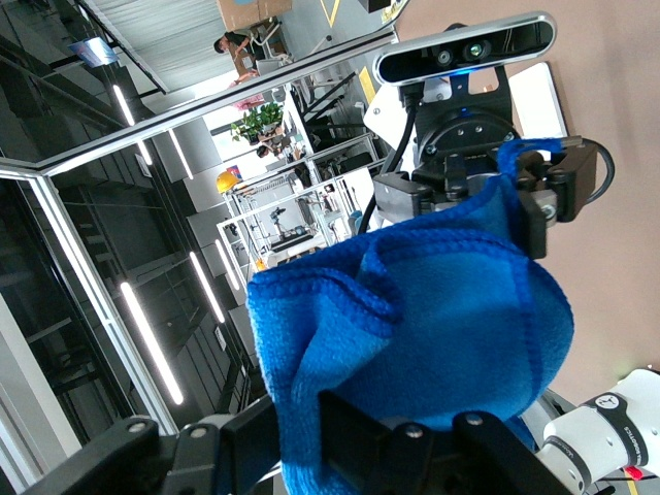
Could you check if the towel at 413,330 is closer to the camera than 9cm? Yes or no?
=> No
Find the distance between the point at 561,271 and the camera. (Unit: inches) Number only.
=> 34.8
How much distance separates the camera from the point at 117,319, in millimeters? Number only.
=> 1236
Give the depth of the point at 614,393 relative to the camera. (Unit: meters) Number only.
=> 0.771
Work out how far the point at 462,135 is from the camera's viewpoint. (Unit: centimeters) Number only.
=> 24.9
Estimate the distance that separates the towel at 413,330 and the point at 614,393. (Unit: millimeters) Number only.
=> 866
